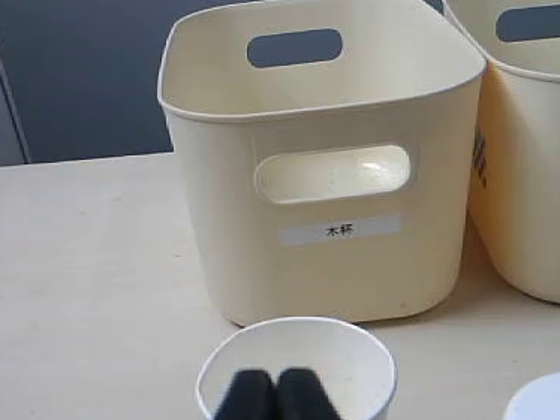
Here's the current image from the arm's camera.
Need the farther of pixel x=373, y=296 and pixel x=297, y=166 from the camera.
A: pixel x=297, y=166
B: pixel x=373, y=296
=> A
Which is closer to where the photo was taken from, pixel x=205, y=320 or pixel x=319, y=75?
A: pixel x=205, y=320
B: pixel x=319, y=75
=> A
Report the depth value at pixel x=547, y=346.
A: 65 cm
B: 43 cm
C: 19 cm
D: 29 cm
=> B
